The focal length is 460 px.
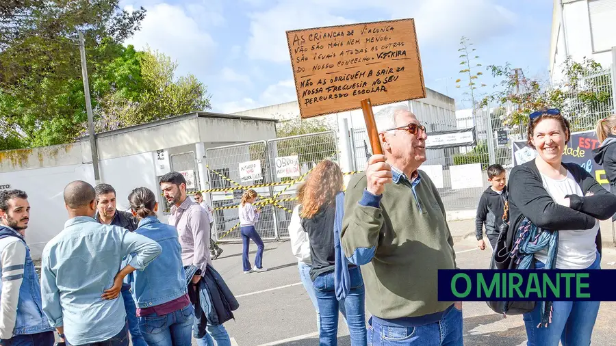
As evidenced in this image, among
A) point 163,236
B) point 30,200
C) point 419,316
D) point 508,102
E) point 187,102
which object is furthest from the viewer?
point 187,102

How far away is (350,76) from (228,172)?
12418 mm

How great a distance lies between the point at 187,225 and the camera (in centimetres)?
427

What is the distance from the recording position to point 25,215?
12.0 ft

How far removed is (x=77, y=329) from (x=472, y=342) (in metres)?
3.43

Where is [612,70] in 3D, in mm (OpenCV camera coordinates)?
(6172, -2071, 9367)

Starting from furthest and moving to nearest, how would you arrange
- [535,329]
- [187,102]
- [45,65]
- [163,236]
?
[187,102], [45,65], [163,236], [535,329]

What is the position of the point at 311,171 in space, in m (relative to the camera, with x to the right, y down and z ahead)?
(0.03, -0.01, 3.96)

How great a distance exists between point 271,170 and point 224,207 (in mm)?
1852

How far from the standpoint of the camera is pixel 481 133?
11359 mm

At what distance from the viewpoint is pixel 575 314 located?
274 cm

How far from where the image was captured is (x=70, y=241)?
303 centimetres

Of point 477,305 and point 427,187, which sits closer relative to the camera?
point 427,187

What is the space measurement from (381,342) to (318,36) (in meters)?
1.57

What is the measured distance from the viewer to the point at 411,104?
28.9 metres

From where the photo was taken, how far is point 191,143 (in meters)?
15.6

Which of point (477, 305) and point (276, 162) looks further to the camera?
point (276, 162)

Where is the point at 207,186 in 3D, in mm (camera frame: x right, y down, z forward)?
(-3152, 420, 14547)

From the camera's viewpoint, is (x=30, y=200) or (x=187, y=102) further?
(x=187, y=102)

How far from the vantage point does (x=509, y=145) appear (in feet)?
36.6

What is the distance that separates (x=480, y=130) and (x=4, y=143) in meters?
25.7

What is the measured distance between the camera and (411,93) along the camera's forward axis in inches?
94.0

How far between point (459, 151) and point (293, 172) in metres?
4.40
